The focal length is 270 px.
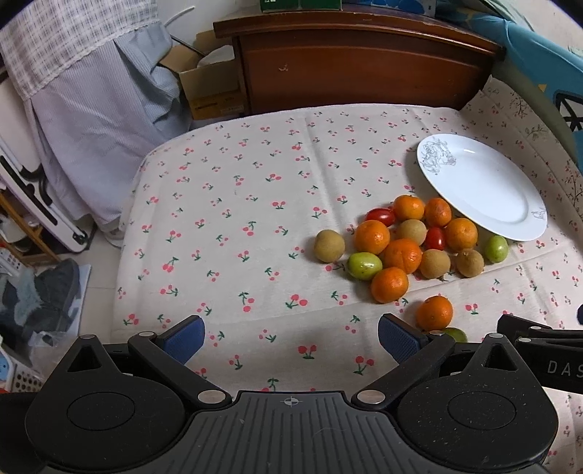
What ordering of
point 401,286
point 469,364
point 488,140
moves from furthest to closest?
point 488,140 > point 401,286 > point 469,364

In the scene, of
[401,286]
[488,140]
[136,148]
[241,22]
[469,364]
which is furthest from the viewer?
[136,148]

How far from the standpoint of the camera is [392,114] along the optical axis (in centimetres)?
38.4

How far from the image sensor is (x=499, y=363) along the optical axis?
71 mm

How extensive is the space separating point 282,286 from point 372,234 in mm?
89

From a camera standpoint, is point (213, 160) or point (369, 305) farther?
point (213, 160)

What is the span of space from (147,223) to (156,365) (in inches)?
9.97

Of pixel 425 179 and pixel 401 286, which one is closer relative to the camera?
pixel 401 286

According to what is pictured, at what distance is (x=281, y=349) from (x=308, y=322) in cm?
3.1

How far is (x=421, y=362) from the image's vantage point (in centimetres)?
7.5

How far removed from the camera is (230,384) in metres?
0.186

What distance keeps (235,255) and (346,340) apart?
5.03 inches

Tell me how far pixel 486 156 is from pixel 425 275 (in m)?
0.260

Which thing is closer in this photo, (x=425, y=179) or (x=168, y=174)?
(x=425, y=179)

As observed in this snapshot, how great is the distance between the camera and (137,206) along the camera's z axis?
0.300 metres

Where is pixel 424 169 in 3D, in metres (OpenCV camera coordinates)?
(0.155, -0.097, 0.282)

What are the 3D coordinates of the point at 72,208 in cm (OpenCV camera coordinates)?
(-58.0, -11.3, 53.8)

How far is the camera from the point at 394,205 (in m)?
0.254

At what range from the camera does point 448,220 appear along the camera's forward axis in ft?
0.791

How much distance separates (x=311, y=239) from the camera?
0.258 meters

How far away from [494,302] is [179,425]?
10.56 inches

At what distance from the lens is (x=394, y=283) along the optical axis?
0.198 metres

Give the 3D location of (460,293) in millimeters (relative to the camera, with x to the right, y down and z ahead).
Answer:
(154, 38, 214)
